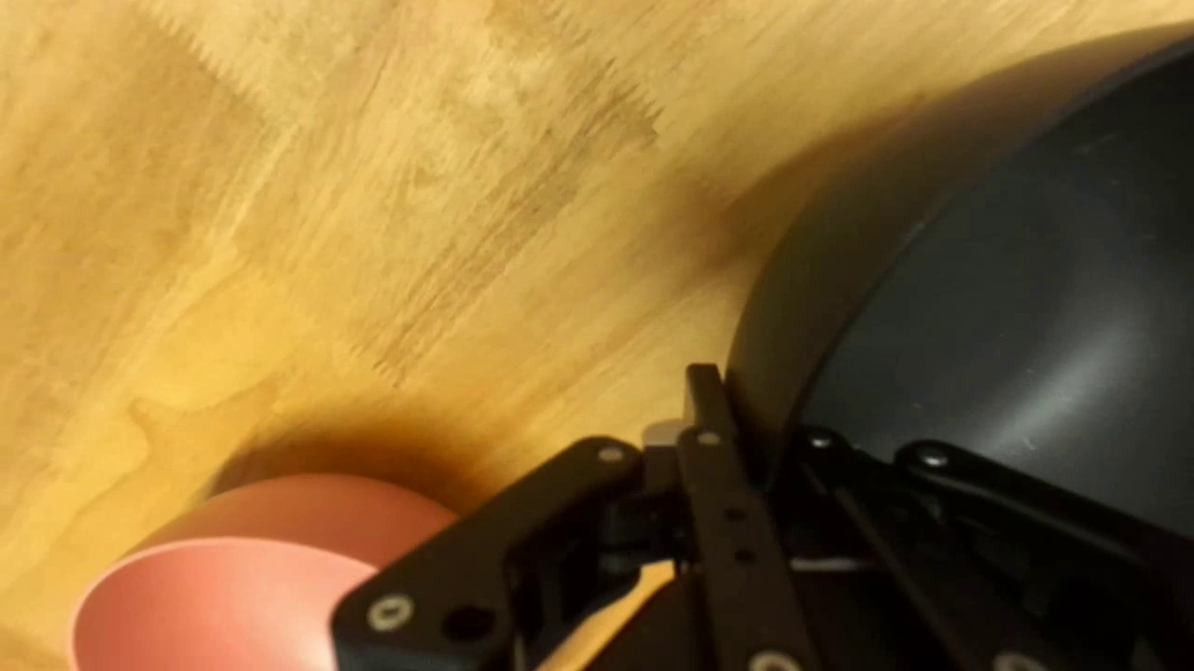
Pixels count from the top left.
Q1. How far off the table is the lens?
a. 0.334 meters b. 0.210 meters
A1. b

